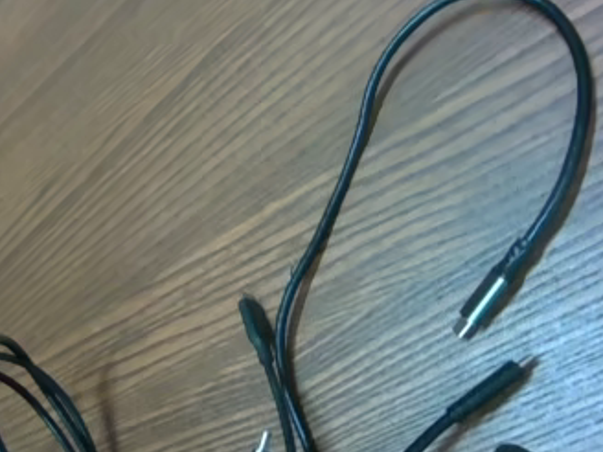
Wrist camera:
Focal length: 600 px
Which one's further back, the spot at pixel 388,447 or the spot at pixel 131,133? the spot at pixel 131,133
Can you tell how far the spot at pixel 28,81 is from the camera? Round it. 46 cm
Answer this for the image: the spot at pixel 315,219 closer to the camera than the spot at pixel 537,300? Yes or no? no
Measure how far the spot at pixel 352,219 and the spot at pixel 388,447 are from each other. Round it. 10 cm
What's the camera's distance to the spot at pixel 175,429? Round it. 30 cm
